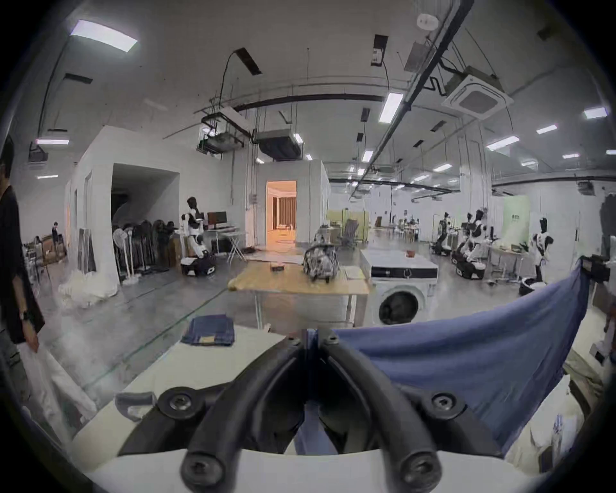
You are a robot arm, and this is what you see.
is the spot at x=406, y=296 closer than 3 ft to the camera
no
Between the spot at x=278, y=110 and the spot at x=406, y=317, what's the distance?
About 23.1 ft, straight-line.
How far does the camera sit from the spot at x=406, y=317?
It's roughly 4.4 ft from the lens.
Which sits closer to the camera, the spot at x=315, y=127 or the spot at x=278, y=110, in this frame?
The spot at x=278, y=110, it seems.
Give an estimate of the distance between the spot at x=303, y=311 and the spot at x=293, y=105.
20.7 ft or so.
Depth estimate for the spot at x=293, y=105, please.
Approximately 16.4 ft.
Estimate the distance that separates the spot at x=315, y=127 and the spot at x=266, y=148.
Around 10.2 ft.
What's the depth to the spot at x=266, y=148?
I'd estimate 16.0 ft.
